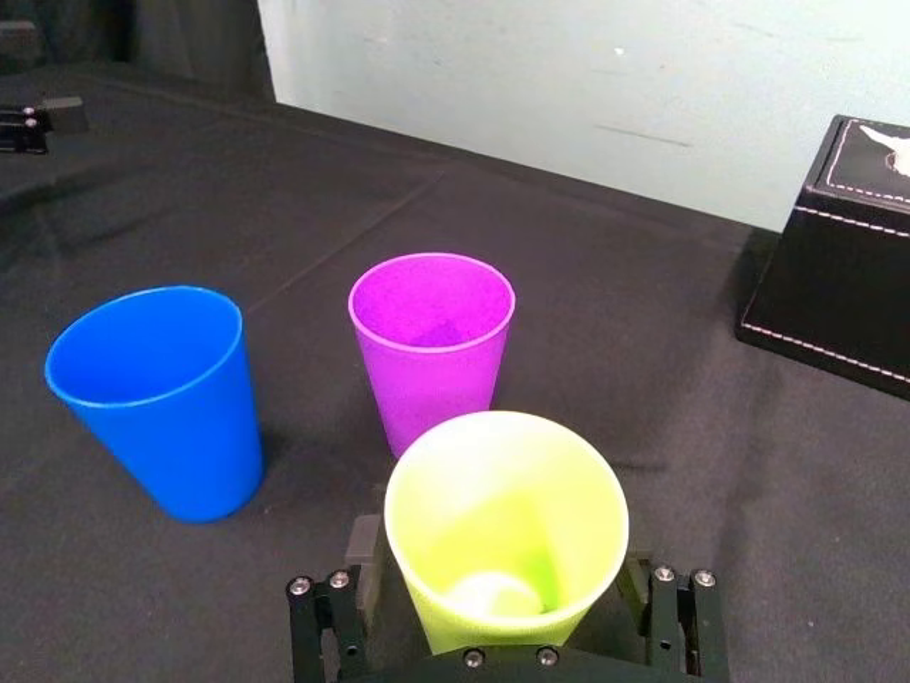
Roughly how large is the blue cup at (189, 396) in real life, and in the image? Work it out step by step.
Actual size: about 9.1 cm
Edges: (103, 305), (262, 474)
Size in pixels = sqrt((262 - 103)^2 + (474 - 305)^2) = 232 px
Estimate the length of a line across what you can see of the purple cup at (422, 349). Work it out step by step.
Actual size: about 5.7 cm
Edges: (365, 367), (508, 323)
Size in pixels = sqrt((508 - 365)^2 + (367 - 323)^2) = 150 px
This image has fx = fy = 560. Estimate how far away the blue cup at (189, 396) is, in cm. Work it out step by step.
Depth = focal length * actual size / size in pixels = 560 * 9.1 / 232 = 22.0 cm
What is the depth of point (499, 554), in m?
0.19
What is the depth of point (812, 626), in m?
0.20
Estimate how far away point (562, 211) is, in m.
0.44
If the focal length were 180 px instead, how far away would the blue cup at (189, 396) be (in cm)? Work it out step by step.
Depth = focal length * actual size / size in pixels = 180 * 9.1 / 232 = 7.1 cm
